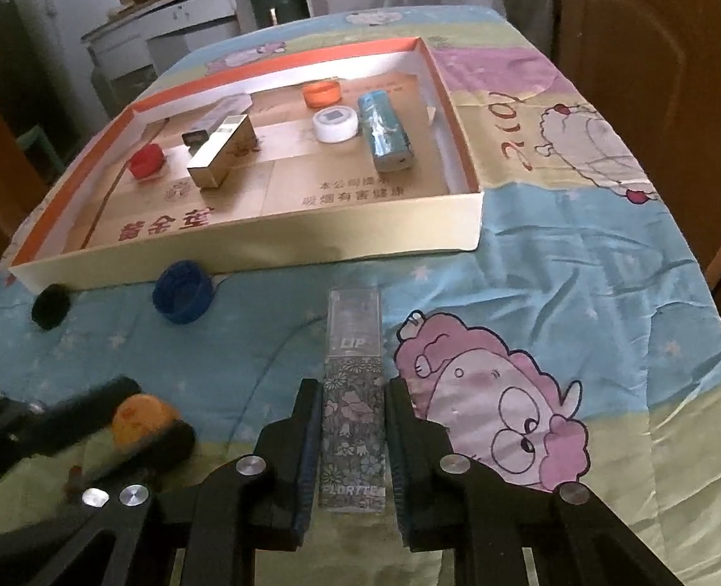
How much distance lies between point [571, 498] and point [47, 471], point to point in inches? 8.6 inches.
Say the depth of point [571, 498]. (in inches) 2.5 inches.
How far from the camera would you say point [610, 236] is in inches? 6.6 inches.
